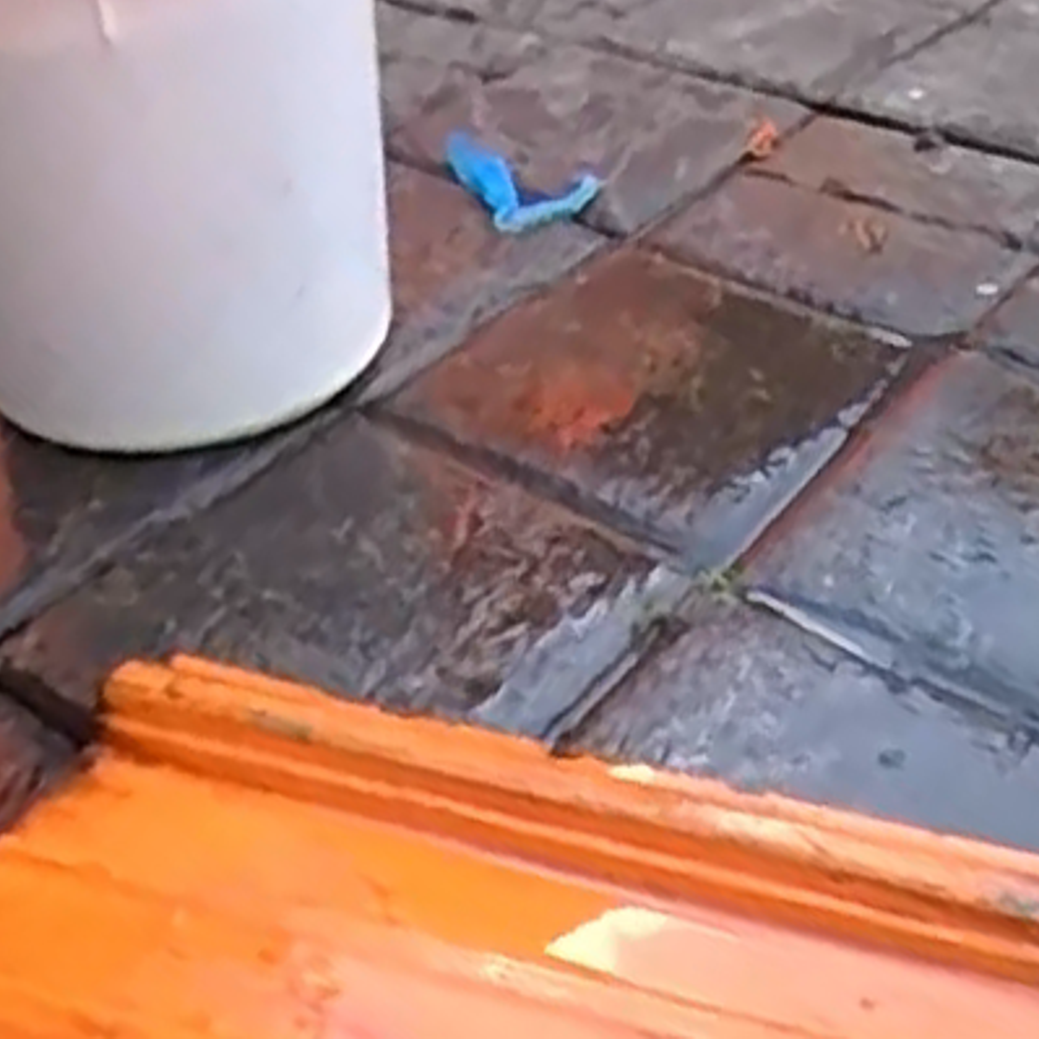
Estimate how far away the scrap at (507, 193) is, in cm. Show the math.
Edge pixels: (445, 145), (599, 193)
Real size ~ 9.8 cm
Size in the image = sqrt((599 - 445)**2 + (193 - 145)**2) = 161 px
Focal length ~ 1670 px
Distance from the camera = focal length * real size / size in the image = 1670 * 9.8 / 161 = 101.7 cm
